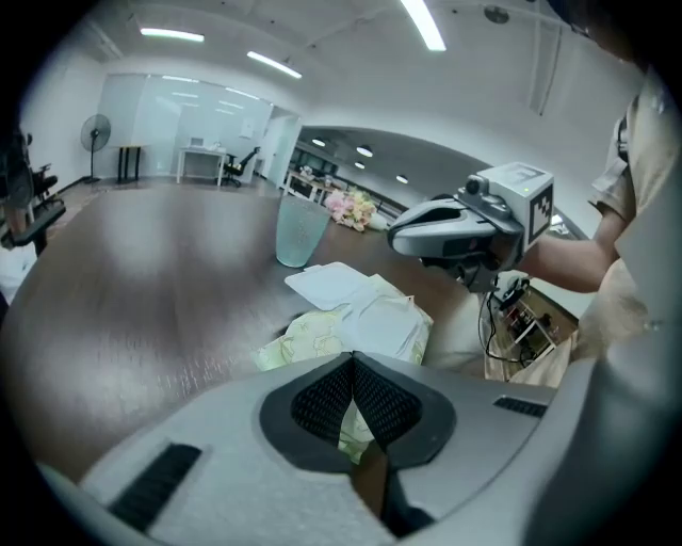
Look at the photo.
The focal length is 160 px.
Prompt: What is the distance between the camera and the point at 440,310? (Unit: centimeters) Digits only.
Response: 36

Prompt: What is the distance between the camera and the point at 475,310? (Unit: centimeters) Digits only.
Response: 49

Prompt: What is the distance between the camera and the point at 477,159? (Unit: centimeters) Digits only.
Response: 163

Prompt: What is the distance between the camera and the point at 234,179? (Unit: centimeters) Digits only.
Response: 323

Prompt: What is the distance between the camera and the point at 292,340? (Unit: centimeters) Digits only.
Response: 11

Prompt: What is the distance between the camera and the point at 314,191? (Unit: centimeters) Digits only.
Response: 234

